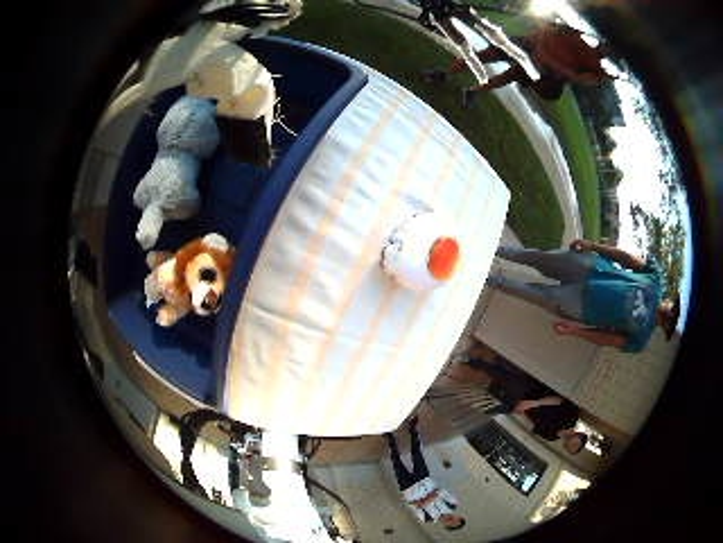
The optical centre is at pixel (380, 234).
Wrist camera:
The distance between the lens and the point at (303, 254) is 20.2 cm.
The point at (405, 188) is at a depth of 23.8 cm.
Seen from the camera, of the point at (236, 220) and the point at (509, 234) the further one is the point at (509, 234).
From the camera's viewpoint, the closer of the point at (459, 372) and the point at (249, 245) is the point at (249, 245).
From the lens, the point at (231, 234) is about 16.2 cm away.
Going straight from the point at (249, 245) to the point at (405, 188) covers 20.9 cm.
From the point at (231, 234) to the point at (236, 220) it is 1.7 cm.
